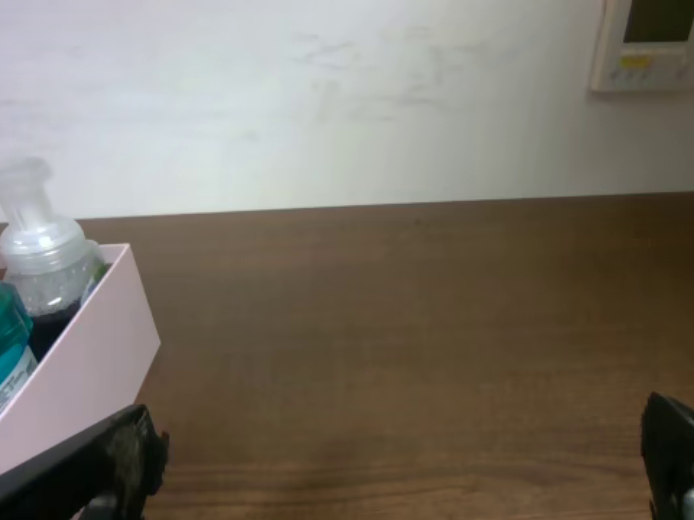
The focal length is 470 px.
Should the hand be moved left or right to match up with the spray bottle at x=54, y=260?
left

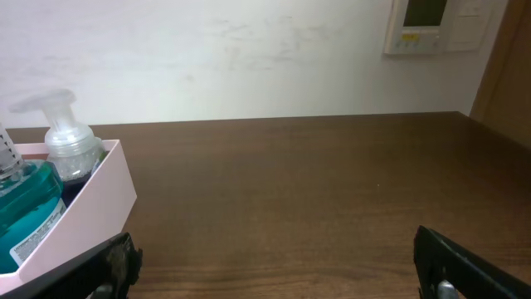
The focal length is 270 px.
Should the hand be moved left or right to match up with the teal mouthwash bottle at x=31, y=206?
left

